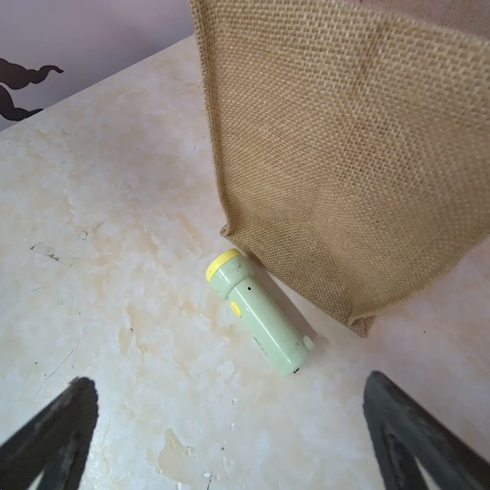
How far must the jaws travel forward to reach the level of the bag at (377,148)?
a) 0.165 m
b) 0.340 m
c) 0.080 m
Answer: c)
How far must the jaws travel forward to reach the level of the green flashlight?
a) 0.140 m
b) 0.232 m
Answer: a)
Does the ray from the fingers go within 0.041 m of the green flashlight?
a) Yes
b) No
Answer: b)
By how much, and which way, is the bag off to the side of the gripper?
a) left 0.074 m
b) right 0.074 m
Answer: b)
Vertical offset of the bag w.r.t. gripper axis, gripper frame.
a) up 0.063 m
b) down 0.063 m
Answer: a)
